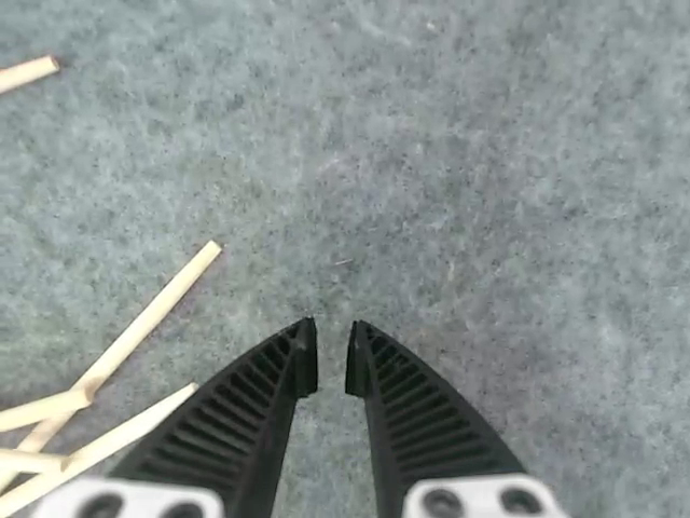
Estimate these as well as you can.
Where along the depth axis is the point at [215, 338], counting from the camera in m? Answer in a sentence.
Its depth is about 0.142 m.
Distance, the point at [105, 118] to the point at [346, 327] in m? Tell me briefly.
roughly 0.094 m
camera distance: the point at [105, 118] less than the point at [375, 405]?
No
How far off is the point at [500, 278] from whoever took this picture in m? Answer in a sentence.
That's 0.141 m.
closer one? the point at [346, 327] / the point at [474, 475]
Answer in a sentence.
It's the point at [474, 475].
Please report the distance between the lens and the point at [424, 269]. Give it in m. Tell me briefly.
0.141 m.
